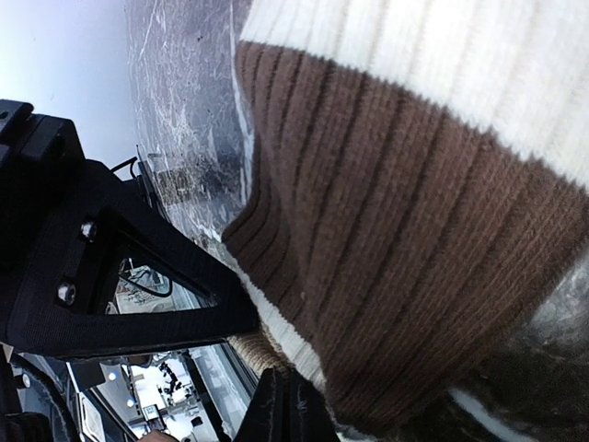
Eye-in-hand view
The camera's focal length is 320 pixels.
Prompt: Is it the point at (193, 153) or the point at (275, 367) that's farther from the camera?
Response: point at (193, 153)

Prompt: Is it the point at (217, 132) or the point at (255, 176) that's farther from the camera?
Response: point at (217, 132)

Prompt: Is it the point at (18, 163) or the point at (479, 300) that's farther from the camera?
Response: point at (18, 163)

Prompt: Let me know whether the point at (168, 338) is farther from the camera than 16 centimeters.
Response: no

